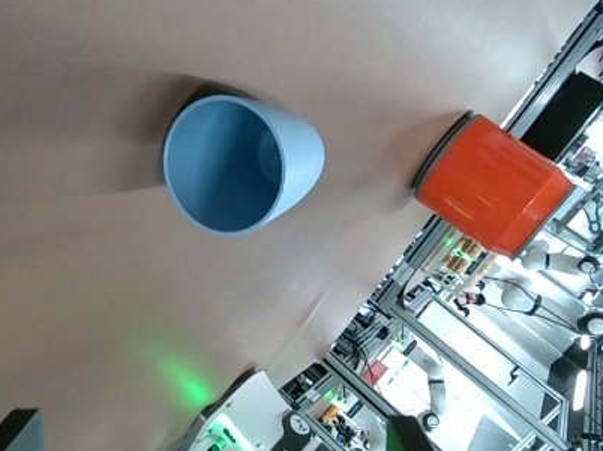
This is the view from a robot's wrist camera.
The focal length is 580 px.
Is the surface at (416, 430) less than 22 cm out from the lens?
Yep

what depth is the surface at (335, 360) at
165.0 cm

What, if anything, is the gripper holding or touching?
Nothing

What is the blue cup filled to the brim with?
The blue cup isn't filled with anything; it looks empty.

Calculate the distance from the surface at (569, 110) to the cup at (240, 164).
177.5 cm

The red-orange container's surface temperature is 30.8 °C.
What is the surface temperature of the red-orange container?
30.8 °C

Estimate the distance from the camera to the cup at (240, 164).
39.9 cm

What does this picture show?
A tilted view of a light brown tabletop with a blue cup and a red-orange container on it, with metal framing and robot arms in a bright lab behind.

